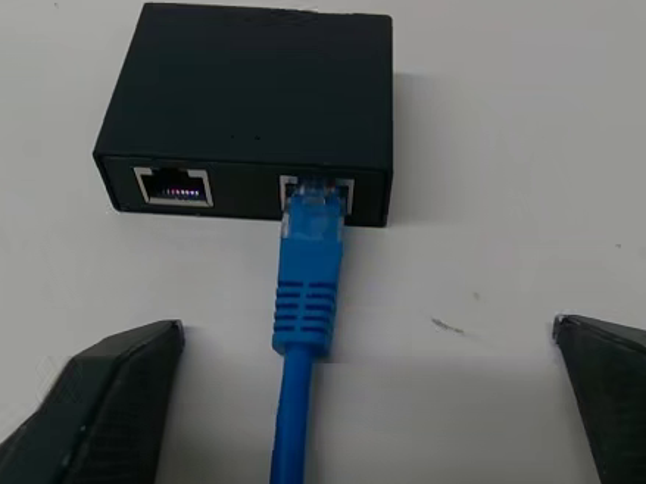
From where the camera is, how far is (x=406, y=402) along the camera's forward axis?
0.10 m

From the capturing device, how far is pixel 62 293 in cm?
10.4

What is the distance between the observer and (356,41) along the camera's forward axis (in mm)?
116

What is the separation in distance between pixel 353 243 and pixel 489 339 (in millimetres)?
30

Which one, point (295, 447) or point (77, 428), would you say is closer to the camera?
point (77, 428)

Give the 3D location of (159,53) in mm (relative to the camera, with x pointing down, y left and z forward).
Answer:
(-36, 31, 112)

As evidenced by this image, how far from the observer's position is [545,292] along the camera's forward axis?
10.7cm

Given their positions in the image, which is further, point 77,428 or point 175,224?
point 175,224

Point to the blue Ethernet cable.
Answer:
(297,417)

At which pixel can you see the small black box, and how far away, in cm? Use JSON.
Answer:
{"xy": [247, 94], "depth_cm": 10.7}

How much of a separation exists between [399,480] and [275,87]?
2.81 inches

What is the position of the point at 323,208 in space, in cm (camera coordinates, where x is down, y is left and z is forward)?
(-0.6, 0.0, 10.1)

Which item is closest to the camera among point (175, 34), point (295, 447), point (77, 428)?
point (77, 428)

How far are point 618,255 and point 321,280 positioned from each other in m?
0.06

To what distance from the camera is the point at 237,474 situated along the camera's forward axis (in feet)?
0.29

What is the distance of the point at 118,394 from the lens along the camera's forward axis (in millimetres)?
69

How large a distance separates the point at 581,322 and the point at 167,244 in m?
0.07

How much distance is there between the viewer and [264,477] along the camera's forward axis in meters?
0.09

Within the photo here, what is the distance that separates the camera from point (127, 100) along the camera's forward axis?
10.5 centimetres
